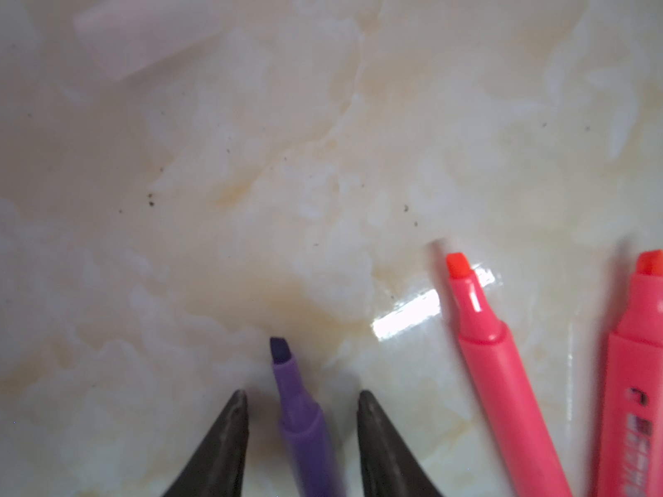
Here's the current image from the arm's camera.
camera-to-point (x=66, y=377) distance:
87 mm
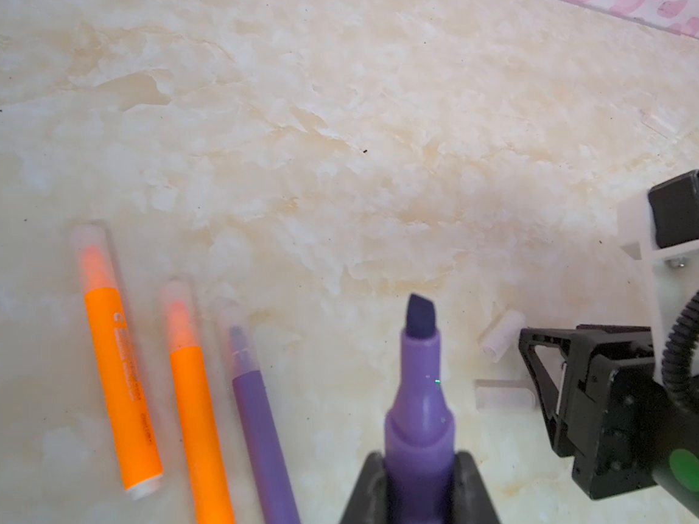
camera-to-point (x=366, y=371) distance:
257 mm
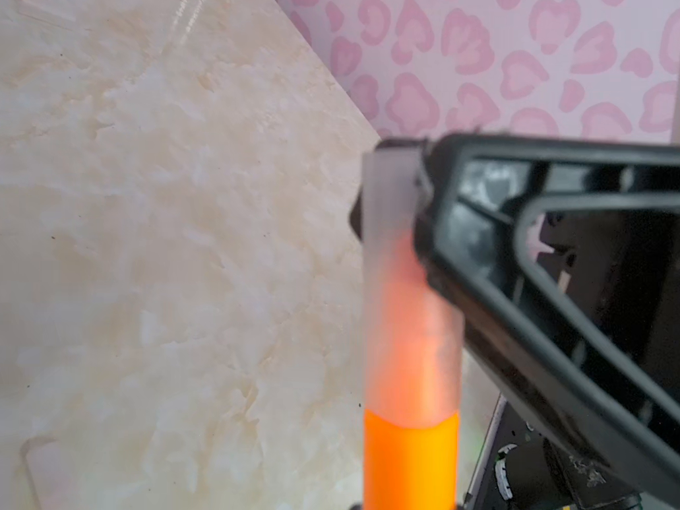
camera-to-point (x=638, y=51) distance:
502 mm
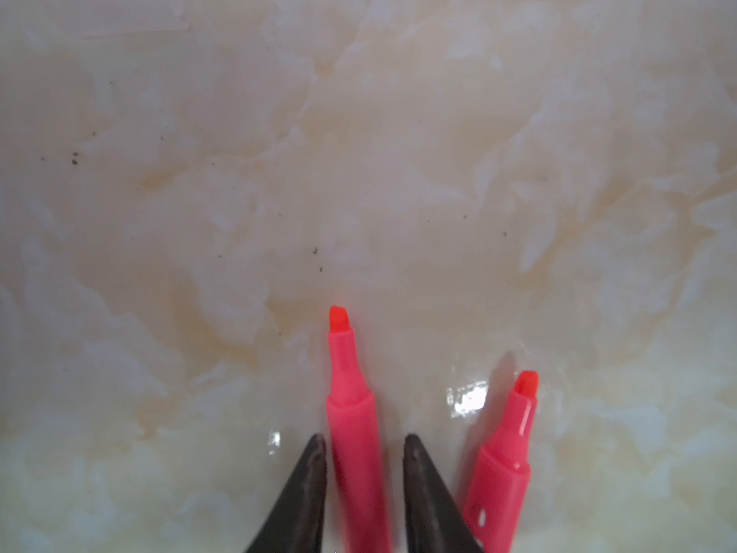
camera-to-point (x=707, y=492) distance:
103 mm
